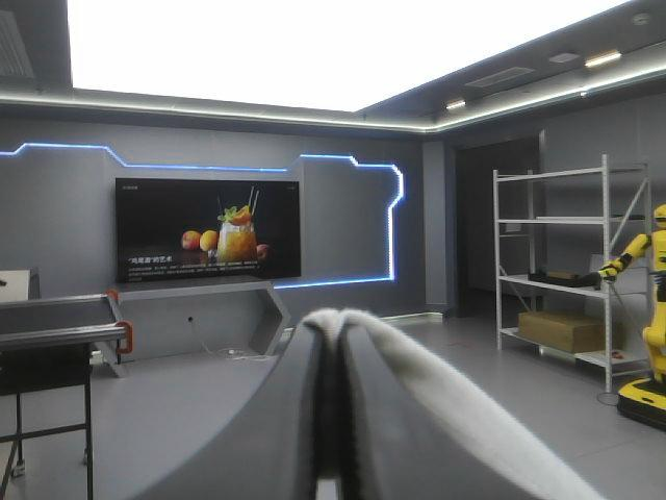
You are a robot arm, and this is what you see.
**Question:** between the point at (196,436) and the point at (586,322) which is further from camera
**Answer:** the point at (586,322)

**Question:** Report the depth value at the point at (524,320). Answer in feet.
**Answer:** 16.7 feet

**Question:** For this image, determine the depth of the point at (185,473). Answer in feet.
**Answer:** 0.2 feet

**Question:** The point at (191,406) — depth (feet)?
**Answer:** 12.7 feet

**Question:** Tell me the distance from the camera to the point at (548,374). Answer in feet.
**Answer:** 14.6 feet

